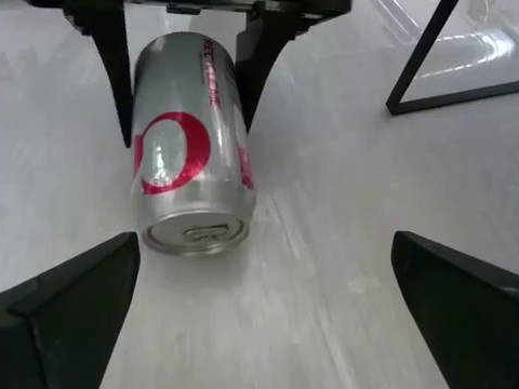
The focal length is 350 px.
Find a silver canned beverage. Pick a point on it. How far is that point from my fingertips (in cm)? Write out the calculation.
Where the fingertips would meet: at (267, 253), depth ≈ 10.9 cm
Silver canned beverage: at (193, 187), depth ≈ 14.9 cm
Forward = object depth - fingertip depth = 14.9 - 10.9 = 4.0 cm
Right of the fingertips ≈ -2.8 cm
Down from the fingertips ≈ -2.1 cm
Distance = √(forward² + right² + down²) = √(4.0² + (-2.8)² + (-2.1)²) = 5.3 cm
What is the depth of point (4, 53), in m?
0.311
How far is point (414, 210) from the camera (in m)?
0.227
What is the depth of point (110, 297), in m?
0.086
